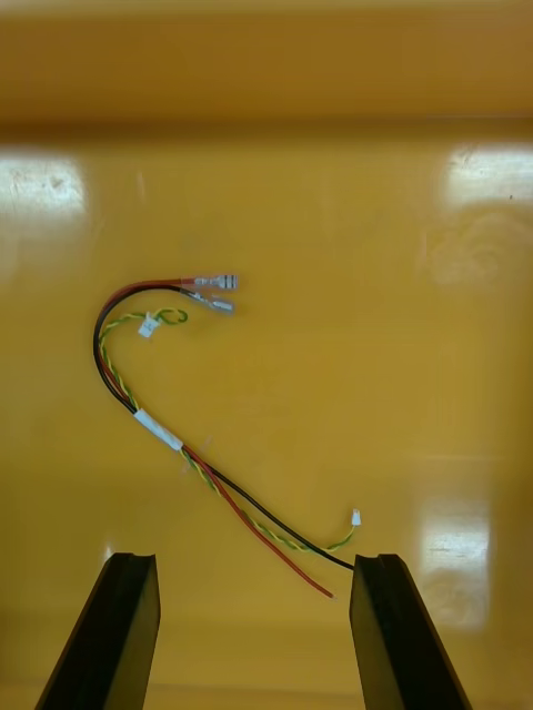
* **distant one of the point at column 273, row 222, the point at column 178, row 520:** the point at column 178, row 520
* **the point at column 295, row 140 distance to camera:** 16.1 centimeters
* **the point at column 273, row 222 to the point at column 124, row 215 dist:** 5.8 centimeters
* **point-to-point distance the point at column 295, row 140–the point at column 178, row 520:** 16.7 centimeters
